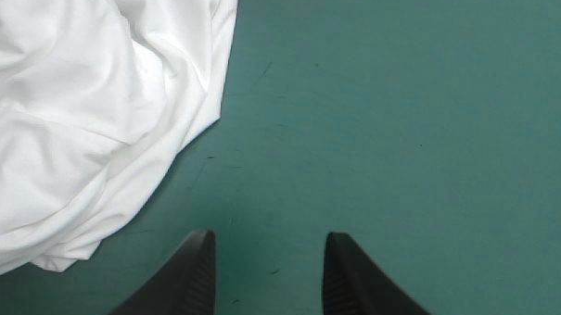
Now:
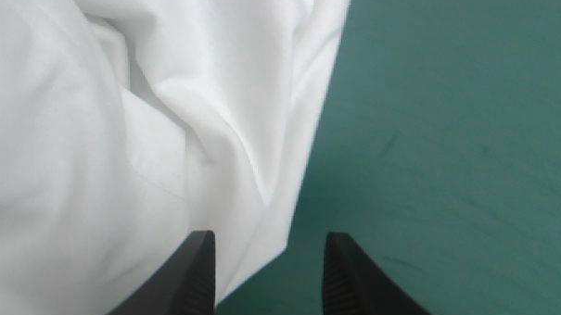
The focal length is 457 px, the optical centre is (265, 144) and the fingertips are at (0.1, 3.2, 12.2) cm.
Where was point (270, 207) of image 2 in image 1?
[208, 92]
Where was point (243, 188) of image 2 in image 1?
[193, 83]
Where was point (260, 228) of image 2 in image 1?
[204, 102]
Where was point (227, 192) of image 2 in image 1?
[184, 85]
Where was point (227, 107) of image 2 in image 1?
[182, 45]
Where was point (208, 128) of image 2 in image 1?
[173, 54]
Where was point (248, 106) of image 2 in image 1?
[192, 44]
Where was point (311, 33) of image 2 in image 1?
[220, 10]
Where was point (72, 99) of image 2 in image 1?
[113, 27]
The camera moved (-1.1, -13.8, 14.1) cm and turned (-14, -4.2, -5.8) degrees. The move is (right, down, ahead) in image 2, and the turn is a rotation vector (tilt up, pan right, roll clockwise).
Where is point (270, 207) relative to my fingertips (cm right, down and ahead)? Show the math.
Match in image 1: (208, 92)
Lens distortion: small
Without the rotation = (208, 92) rotated by (14, 4.2, 5.8) degrees = (251, -30)
Parallax in y = -30 − 207 = -237 px
Pixels from centre = -30 − 144 = -174 px
Depth = (focal length × move down − pixels from centre × move ahead) / parallax = (457 × (-13.8) − (-174) × 14.1) / (-237) = (-6306.6 − (-2453.4)) / (-237) = -3853.2 / (-237) = 16.3 cm
Right of the camera = (x − centre x) × depth / focal length = (270 − 265) × 16.3 / 457 = 0.2 cm
Down from the camera = (y − centre y) × depth / focal length = (207 − 144) × 16.3 / 457 = 2.2 cm
Offset = (right, down, depth) − fingertips = (0.2, 2.2, 16.3) − (0.1, 3.2, 12.2) = (0.1, -1.0, 4.1) cm
Between the fingers? no
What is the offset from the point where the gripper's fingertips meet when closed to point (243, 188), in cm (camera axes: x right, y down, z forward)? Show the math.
Match in image 1: (193, 83)
Lens distortion: small
Without the rotation = (193, 83) rotated by (14, 4.2, 5.8) degrees = (236, -42)
Parallax in y = -42 − 188 = -230 px
Pixels from centre = -42 − 144 = -186 px
Depth = (focal length × move down − pixels from centre × move ahead) / parallax = (457 × (-13.8) − (-186) × 14.1) / (-230) = (-6306.6 − (-2622.6)) / (-230) = -3684 / (-230) = 16.0 cm
Right of the camera = (x − centre x) × depth / focal length = (243 − 265) × 16.0 / 457 = -0.8 cm
Down from the camera = (y − centre y) × depth / focal length = (188 − 144) × 16.0 / 457 = 1.5 cm
Offset = (right, down, depth) − fingertips = (-0.8, 1.5, 16.0) − (0.1, 3.2, 12.2) = (-0.9, -1.7, 3.8) cm
Between the fingers? no
